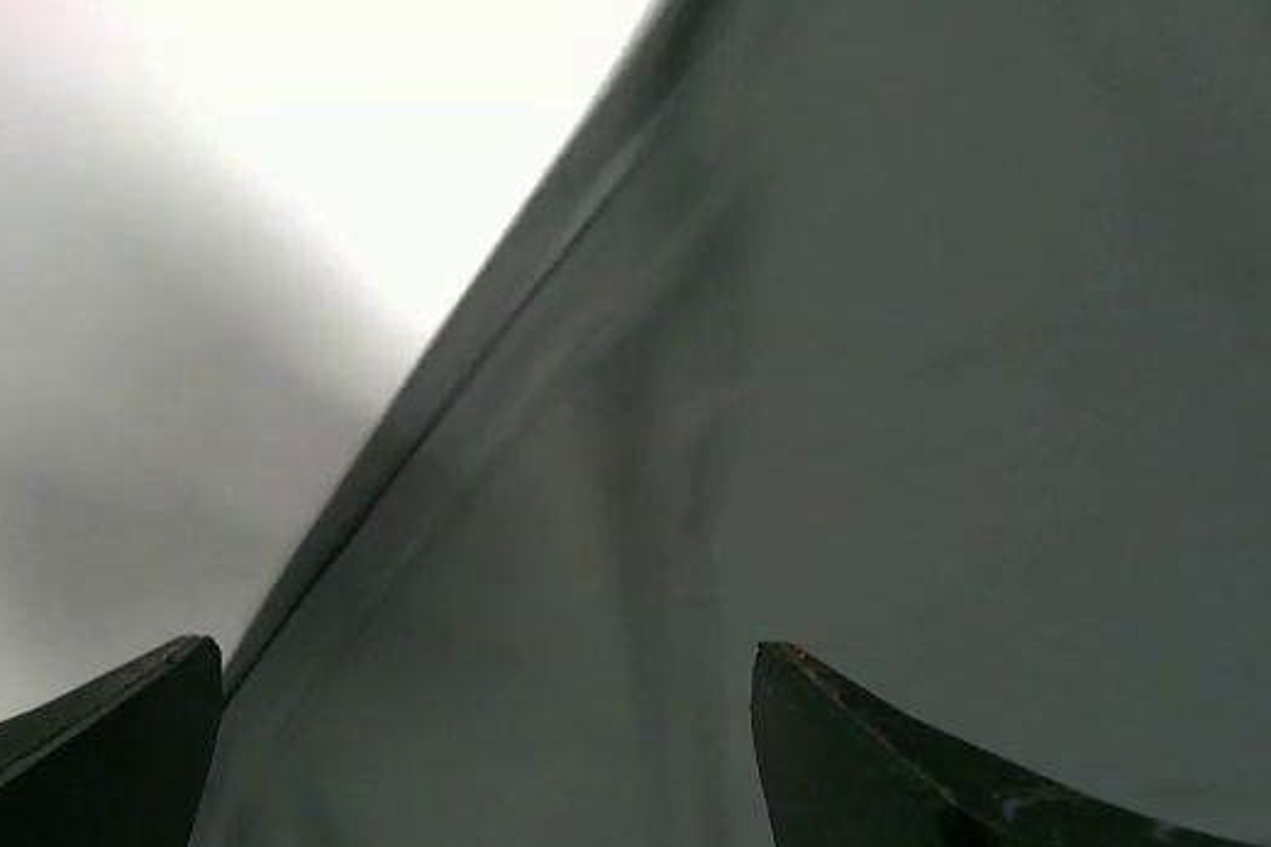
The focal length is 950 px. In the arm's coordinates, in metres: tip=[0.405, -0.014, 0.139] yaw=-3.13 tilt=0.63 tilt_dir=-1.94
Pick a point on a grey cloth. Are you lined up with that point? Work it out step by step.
Grey cloth: at (884, 347)
Where the gripper would land if lowered straight down: (384, 483)
Offset right in the image ~ 0.151 m
Offset up in the image ~ 0.034 m
Image right, in the arm's axes = (cos(yaw), sin(yaw)) = (cos(-3.13), sin(-3.13)) = (-1.000, -0.012)
Image up, in the arm's axes = (-sin(yaw), cos(yaw)) = (0.012, -1.000)
Move = offset right * image right + offset up * image up = 0.151 * (-1.000, -0.012) + 0.034 * (0.012, -1.000) = (-0.151, -0.036) m
Target = tip + move = (0.405, -0.014) + (-0.151, -0.036) = (0.254, -0.050) m
Length of the move = sqrt((-0.151)**2 + (-0.036)**2) = 0.155 m
Lined up (within 0.02 m)? 0.155 >= 0.02, so no
